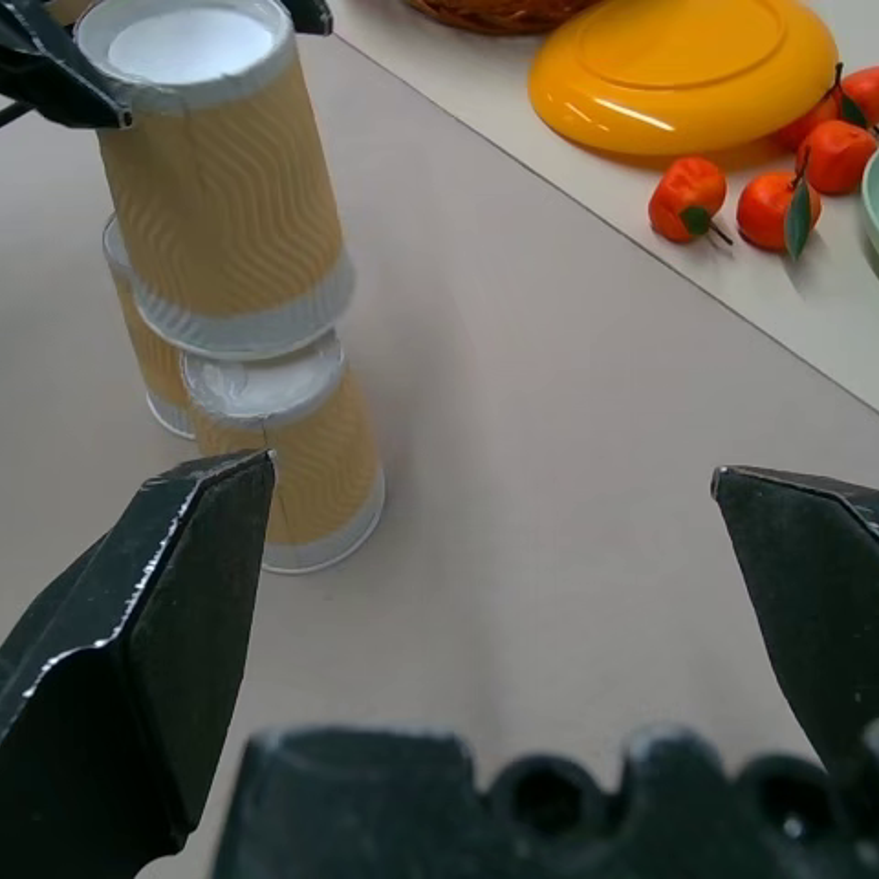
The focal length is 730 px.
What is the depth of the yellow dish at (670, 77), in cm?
45.0
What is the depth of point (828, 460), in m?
0.31
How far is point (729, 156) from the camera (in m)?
0.43
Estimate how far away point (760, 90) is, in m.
0.41
